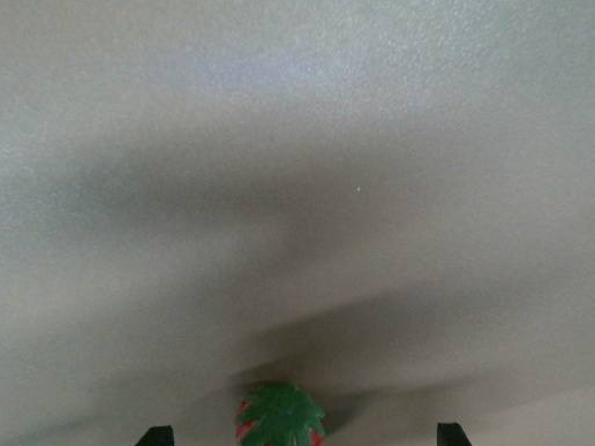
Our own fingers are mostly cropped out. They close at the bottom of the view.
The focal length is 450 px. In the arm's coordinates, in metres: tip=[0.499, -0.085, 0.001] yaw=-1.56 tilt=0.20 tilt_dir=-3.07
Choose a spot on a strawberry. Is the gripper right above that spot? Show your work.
Strawberry: at (280, 432)
Going straight down, the gripper lands at: (306, 432)
Offset right in the image ≈ -0.008 m
Offset up in the image ≈ 0.009 m
Image right, in the arm's axes = (cos(yaw), sin(yaw)) = (cos(-1.56), sin(-1.56)) = (0.011, -1.000)
Image up, in the arm's axes = (-sin(yaw), cos(yaw)) = (1.000, 0.011)
Move = offset right × image right + offset up × image up = -0.008 × (0.011, -1.000) + 0.009 × (1.000, 0.011) = (0.009, 0.008) m
New position = tip + move = (0.499, -0.085) + (0.009, 0.008) = (0.508, -0.077) m
Length of the move = √(0.009² + 0.008²) = 0.012 m
Lined up (within 0.02 m)? 0.012 < 0.02, so yes
